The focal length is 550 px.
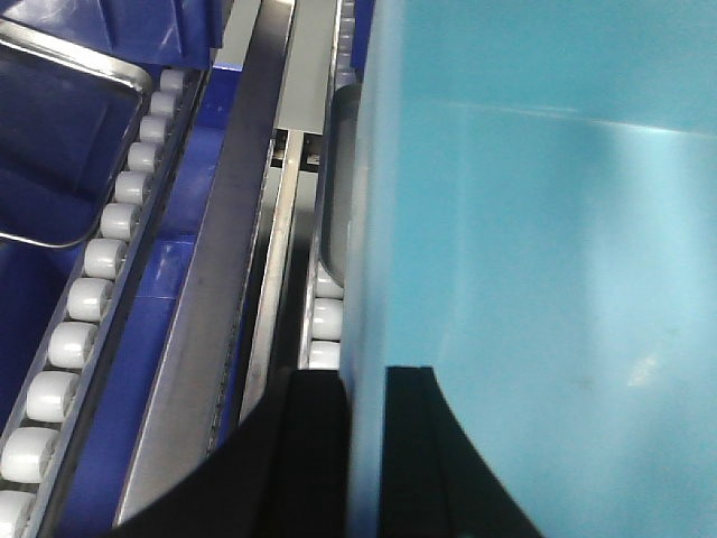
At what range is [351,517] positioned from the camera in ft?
0.245

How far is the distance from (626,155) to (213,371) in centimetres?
24.8

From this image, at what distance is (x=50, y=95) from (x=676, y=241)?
494 millimetres

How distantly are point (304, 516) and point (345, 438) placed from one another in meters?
0.018

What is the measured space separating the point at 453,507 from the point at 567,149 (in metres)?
0.175

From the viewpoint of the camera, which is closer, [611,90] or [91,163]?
[611,90]

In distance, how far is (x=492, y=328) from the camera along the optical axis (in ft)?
0.694

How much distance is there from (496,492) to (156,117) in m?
0.523

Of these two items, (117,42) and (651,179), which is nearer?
(651,179)

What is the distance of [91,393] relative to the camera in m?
0.367

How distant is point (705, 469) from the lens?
0.666ft

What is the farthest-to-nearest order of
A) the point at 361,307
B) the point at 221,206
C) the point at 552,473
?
1. the point at 221,206
2. the point at 552,473
3. the point at 361,307

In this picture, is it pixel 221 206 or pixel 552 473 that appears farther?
pixel 221 206

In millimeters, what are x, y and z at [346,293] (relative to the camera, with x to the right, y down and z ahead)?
(0, 13, 144)

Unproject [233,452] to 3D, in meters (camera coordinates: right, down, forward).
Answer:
(-0.017, 0.031, 0.083)

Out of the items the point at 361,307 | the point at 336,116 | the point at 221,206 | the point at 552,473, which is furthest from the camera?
the point at 336,116

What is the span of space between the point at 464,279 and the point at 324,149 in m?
0.319

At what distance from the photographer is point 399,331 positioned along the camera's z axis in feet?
0.738

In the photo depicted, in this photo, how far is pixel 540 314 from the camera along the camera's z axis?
209 mm

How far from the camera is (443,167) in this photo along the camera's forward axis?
228 mm

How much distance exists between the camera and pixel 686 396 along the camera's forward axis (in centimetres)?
20.6

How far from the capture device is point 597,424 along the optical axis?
20.2cm

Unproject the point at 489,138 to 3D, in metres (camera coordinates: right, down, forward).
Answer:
(0.058, -0.042, 0.222)
